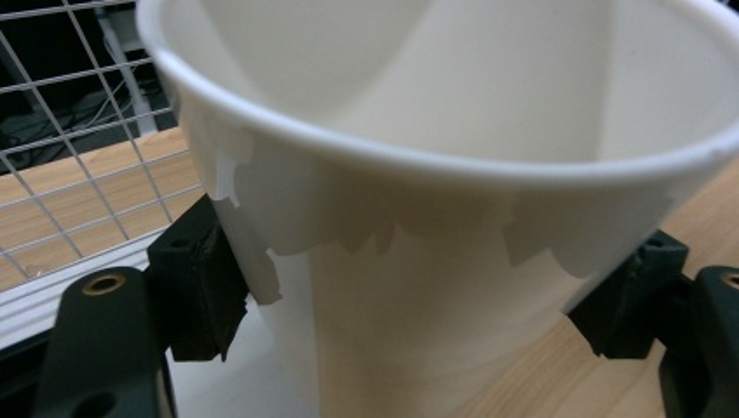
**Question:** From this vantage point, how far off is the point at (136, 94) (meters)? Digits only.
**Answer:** 1.527

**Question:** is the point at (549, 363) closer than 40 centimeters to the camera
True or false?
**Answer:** True

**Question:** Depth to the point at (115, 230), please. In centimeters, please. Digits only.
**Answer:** 23.4

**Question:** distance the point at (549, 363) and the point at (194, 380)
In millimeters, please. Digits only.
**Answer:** 165

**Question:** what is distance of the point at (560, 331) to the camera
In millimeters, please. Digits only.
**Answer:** 199

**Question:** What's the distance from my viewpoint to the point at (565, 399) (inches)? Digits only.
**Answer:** 6.8

